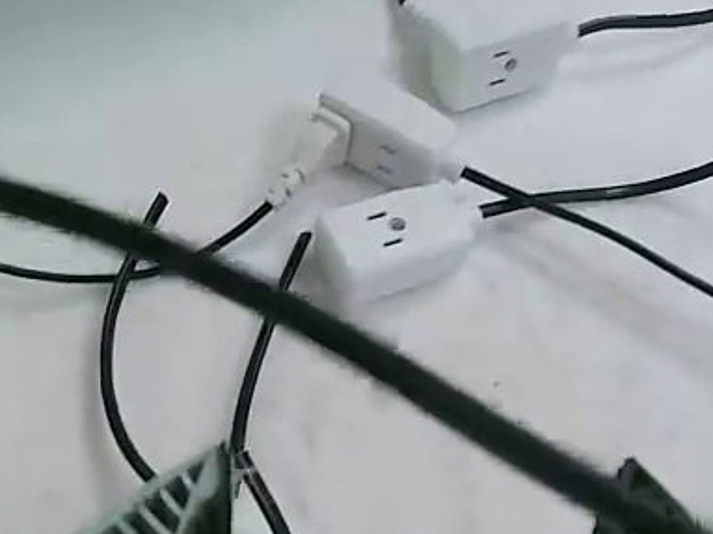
the plug at pixel (388,244) overall length = 5.9 cm
